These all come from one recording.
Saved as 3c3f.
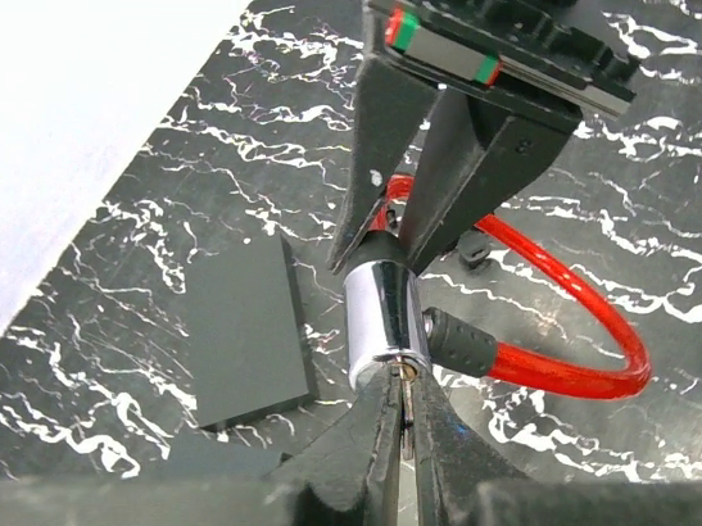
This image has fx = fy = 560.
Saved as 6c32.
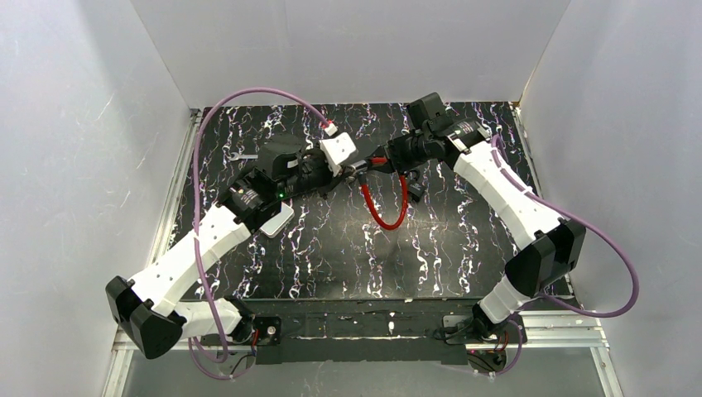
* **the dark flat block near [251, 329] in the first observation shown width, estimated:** 10.6 centimeters.
